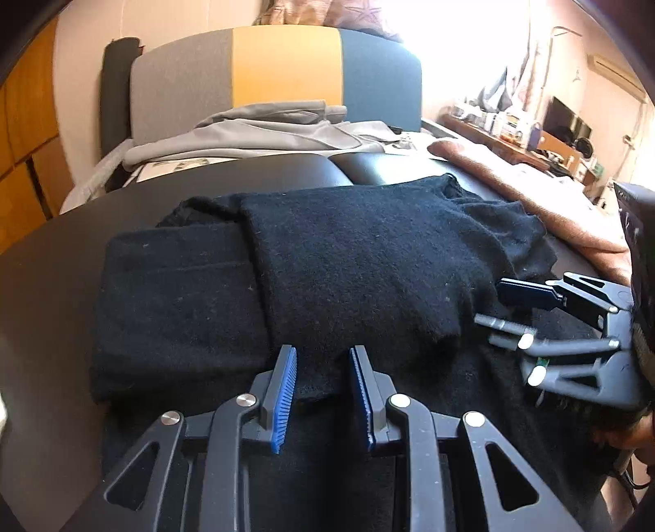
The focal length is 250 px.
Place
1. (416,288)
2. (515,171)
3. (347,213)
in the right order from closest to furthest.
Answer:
(416,288) < (347,213) < (515,171)

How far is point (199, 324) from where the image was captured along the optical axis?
0.399 feet

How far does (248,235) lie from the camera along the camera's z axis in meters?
0.17

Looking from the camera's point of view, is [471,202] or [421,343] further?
[471,202]

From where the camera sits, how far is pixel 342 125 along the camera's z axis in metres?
0.70

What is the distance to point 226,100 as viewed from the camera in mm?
614

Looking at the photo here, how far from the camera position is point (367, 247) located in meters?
0.16

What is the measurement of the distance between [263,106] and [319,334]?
759 mm

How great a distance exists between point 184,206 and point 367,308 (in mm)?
186

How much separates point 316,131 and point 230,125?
0.851 feet

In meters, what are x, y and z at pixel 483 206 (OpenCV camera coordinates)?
(0.176, -0.086, 0.225)

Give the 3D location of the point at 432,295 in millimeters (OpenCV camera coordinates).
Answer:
(64, 6, 136)

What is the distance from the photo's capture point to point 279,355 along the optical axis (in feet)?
0.35

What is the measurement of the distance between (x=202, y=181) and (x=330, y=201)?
20.6cm

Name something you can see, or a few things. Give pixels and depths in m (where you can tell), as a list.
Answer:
- brown cloth (545,205)
- black round table (49,311)
- black knit sweater (348,262): 0.148 m

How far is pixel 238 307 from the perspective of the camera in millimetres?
132

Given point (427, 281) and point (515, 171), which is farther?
point (515, 171)

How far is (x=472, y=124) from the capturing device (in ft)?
3.29
